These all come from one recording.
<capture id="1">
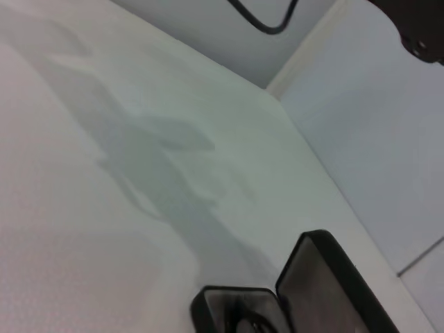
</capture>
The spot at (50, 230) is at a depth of 23.3 centimeters.
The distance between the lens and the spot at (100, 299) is 22.4 centimeters.
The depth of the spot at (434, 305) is 48.6 centimeters.
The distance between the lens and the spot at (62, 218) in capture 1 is 24.5 centimeters.
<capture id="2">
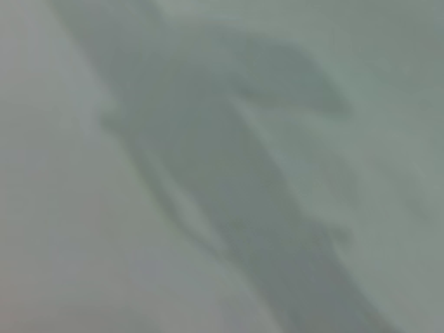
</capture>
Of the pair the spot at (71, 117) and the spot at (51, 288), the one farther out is the spot at (71, 117).
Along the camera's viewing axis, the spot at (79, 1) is 39.0 centimeters out.
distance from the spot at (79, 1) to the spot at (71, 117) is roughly 6.6 centimeters
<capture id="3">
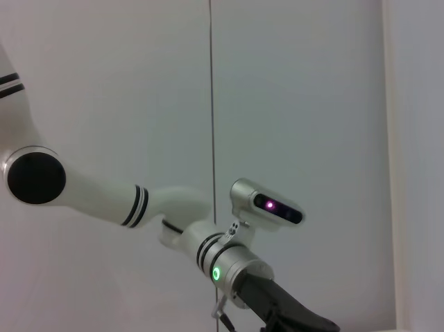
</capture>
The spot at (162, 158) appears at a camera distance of 73.6 centimeters.
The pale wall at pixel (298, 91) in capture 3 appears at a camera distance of 78.2 centimeters.
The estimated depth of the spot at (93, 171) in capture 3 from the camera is 71.7 centimeters.
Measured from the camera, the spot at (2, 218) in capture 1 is 22.0 centimeters away.
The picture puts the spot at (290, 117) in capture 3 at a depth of 77.8 centimeters.
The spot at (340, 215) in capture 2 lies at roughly 40.9 centimeters from the camera.
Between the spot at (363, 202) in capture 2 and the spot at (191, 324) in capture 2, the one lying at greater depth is the spot at (363, 202) in capture 2.
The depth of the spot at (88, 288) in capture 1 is 22.4 centimeters.
